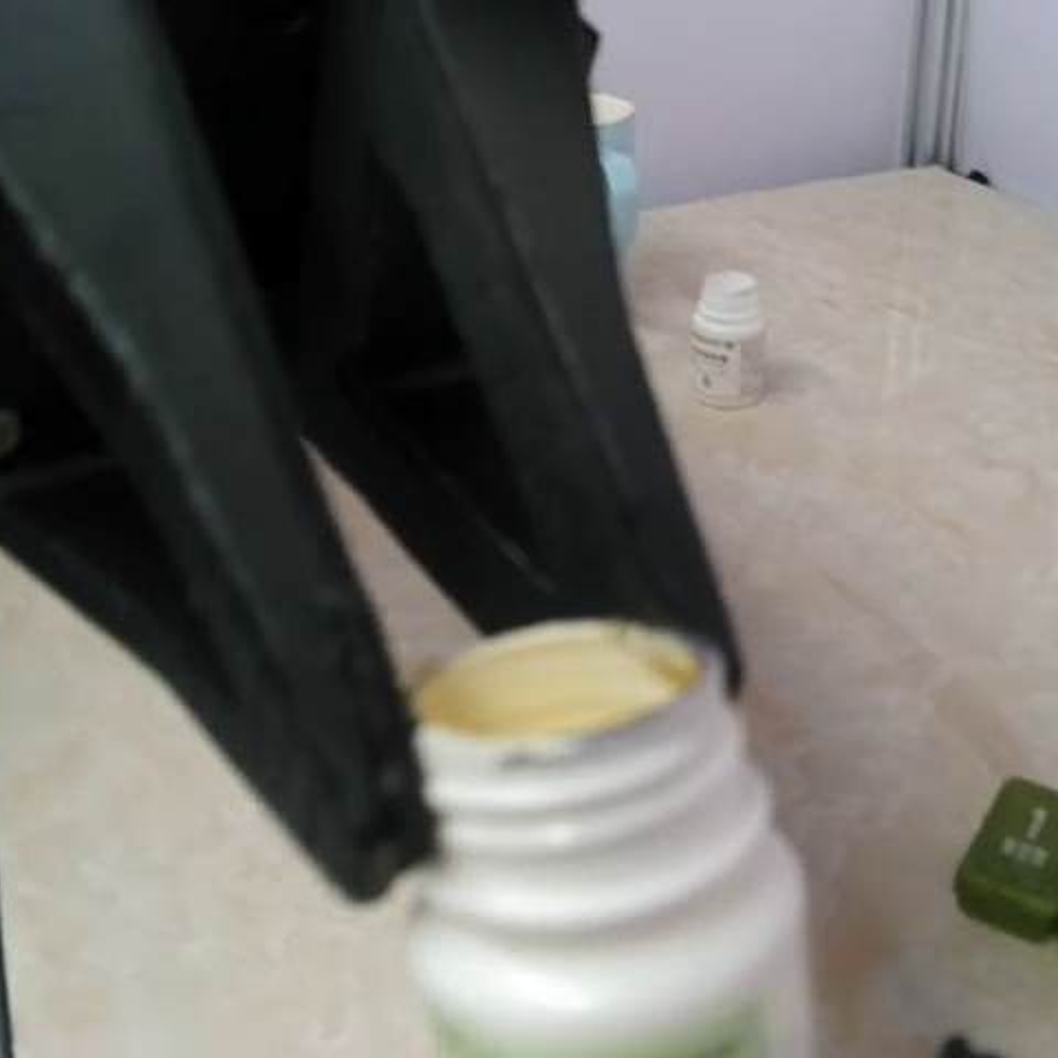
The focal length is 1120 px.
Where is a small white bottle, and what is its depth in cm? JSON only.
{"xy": [609, 898], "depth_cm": 6.4}
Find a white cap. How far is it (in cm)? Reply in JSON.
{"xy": [728, 292], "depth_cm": 49.7}
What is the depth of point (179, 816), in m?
0.319
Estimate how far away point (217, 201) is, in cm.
7.5
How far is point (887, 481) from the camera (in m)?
0.466
